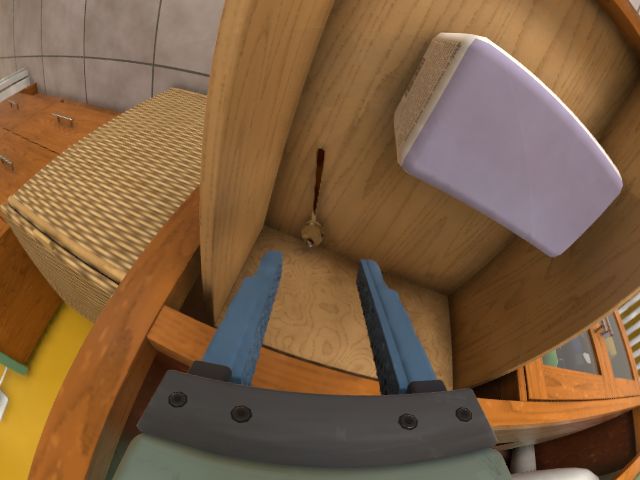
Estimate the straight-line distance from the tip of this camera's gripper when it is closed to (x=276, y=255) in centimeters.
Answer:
2.9

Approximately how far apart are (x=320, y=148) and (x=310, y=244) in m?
0.137

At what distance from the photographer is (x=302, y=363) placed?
0.563ft

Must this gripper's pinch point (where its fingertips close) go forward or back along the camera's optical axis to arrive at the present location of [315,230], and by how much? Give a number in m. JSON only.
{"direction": "forward", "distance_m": 0.177}

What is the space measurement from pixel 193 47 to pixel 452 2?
27.75 inches

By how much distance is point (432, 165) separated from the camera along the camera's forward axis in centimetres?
14.6

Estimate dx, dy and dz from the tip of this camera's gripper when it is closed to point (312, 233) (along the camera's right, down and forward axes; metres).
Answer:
(-0.010, -0.026, 0.181)

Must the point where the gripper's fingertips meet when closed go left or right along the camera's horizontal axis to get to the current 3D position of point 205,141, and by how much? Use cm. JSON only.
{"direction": "left", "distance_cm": 5.1}

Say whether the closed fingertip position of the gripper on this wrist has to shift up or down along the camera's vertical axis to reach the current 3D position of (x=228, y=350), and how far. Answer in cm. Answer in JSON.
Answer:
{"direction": "down", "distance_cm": 1.8}

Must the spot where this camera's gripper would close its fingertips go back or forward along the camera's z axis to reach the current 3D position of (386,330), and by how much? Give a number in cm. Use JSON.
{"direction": "back", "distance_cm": 6.9}

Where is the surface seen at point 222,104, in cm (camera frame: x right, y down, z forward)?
(-3.9, -5.4, 9.4)

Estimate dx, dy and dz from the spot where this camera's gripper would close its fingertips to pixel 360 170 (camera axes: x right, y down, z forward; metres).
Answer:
(0.042, -0.090, 0.107)

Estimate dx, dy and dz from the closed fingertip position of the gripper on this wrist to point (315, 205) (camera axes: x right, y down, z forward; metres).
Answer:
(-0.005, -0.056, 0.137)

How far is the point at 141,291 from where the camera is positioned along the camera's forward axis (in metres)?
0.161

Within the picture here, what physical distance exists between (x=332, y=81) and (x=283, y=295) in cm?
23.0

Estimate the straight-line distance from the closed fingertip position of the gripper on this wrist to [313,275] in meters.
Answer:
0.167

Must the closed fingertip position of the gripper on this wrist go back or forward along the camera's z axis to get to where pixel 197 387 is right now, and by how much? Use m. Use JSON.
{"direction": "back", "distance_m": 0.115}

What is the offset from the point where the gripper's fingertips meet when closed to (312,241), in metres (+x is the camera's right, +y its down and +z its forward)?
(-0.010, -0.015, 0.187)

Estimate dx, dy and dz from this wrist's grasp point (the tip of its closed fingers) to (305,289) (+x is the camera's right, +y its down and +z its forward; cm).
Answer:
(-1.7, 4.1, 14.8)

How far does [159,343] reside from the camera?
0.146m
